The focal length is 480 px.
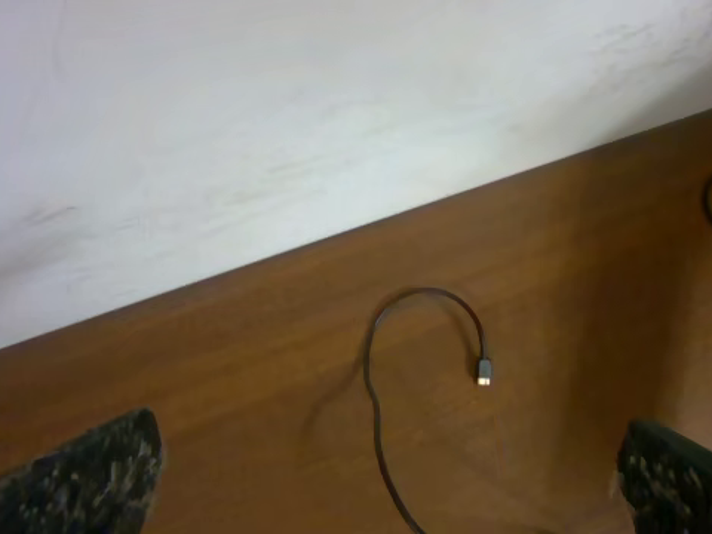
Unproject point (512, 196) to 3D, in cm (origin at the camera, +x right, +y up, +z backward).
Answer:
(20.1, 9.1, -60.2)

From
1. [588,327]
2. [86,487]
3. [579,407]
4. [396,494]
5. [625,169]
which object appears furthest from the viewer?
[625,169]

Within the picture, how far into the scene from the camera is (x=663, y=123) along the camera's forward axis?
25.59 inches

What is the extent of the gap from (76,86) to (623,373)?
54.6 centimetres

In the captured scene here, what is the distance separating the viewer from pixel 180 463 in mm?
471

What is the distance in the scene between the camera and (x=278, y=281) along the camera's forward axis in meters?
0.555

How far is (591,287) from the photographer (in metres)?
0.543

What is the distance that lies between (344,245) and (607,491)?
0.377 m

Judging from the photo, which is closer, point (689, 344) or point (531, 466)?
point (531, 466)

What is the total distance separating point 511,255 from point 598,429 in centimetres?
21.2

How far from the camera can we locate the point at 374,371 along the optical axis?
0.505 meters

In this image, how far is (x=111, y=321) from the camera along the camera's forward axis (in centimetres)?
53.6

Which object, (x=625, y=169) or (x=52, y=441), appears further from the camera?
(x=625, y=169)

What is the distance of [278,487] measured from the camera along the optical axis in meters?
0.458

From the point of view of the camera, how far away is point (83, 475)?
0.075 m

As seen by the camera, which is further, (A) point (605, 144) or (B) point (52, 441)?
(A) point (605, 144)

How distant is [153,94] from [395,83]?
0.605ft

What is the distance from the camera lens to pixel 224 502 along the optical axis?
45.4 centimetres

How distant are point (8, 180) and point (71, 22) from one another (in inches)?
5.26

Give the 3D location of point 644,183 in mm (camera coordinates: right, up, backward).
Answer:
(387, 113, -610)

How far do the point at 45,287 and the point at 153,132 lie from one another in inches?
8.24

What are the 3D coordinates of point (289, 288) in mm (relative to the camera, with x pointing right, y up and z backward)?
(-72, -24, -550)

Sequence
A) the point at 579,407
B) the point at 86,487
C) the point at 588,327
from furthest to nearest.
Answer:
the point at 588,327 > the point at 579,407 > the point at 86,487

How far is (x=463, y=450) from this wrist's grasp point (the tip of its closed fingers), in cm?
41.2

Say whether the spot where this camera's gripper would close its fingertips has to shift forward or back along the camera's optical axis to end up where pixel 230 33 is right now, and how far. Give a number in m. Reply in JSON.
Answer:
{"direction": "forward", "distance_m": 0.218}

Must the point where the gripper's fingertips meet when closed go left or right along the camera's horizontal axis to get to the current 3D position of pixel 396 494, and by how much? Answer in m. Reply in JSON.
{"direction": "right", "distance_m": 0.031}

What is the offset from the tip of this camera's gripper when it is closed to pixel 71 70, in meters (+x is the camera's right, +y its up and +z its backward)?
(-0.175, 0.151, -0.205)
